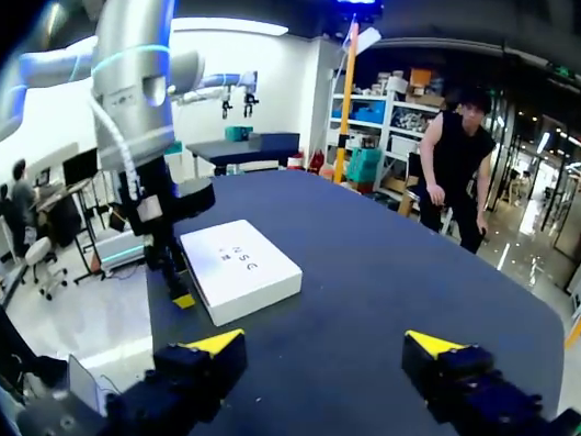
> Find which of pixel x=240, y=286 and pixel x=343, y=79 lies farther from the camera.
pixel x=343, y=79
> Can you tell how far pixel x=180, y=172 is from the camera?
2.71 m
> Which of pixel x=297, y=298 or pixel x=507, y=175 is the shorter distance from the camera?
pixel x=297, y=298
> am i right that pixel x=326, y=134 is further from camera than pixel x=467, y=242
(yes/no)
yes
> If you measured straight from pixel x=507, y=175 to pixel x=240, y=286 with a ruler, what would you get?
5.27 m
